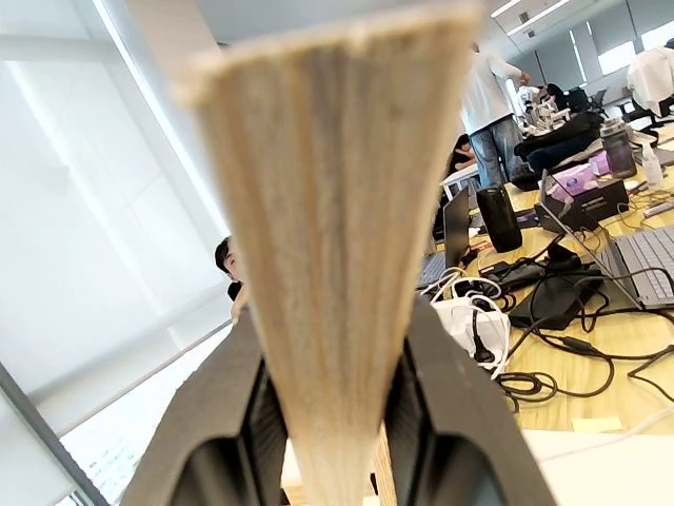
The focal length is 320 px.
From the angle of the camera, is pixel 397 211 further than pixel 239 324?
No

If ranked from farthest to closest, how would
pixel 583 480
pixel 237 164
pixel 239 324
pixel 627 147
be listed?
pixel 627 147, pixel 583 480, pixel 239 324, pixel 237 164

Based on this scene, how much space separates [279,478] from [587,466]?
0.43m

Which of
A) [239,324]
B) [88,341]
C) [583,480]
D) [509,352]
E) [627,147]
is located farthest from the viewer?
[88,341]

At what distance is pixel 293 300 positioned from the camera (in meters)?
0.06

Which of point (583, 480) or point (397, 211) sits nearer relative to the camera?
point (397, 211)

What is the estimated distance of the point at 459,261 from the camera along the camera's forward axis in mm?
1102

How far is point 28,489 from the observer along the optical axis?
1067 millimetres

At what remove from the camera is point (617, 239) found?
0.74m

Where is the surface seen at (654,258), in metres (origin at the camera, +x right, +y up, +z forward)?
(0.619, 0.024, 0.616)

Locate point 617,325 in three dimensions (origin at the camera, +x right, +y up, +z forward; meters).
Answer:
(0.463, -0.089, 0.525)

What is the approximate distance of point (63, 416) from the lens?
1217 mm

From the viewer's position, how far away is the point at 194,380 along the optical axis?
6.2 cm

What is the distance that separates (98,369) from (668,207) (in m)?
2.00

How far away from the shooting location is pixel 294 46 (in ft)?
0.13

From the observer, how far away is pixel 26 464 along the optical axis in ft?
3.54

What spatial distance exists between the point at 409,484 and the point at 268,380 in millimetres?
36

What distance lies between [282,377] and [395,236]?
0.04m

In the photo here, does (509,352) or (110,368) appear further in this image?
(110,368)

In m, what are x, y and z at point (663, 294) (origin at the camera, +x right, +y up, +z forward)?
(0.537, -0.038, 0.518)

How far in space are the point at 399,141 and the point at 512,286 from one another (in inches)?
32.20

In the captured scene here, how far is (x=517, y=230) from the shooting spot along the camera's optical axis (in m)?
1.03
